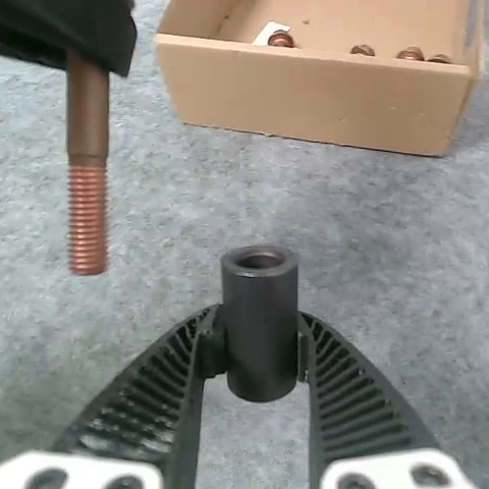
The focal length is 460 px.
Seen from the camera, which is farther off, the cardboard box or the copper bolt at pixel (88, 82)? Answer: cardboard box
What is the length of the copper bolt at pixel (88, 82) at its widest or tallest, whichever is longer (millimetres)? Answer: 52
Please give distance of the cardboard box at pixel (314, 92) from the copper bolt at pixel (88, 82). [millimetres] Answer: 186
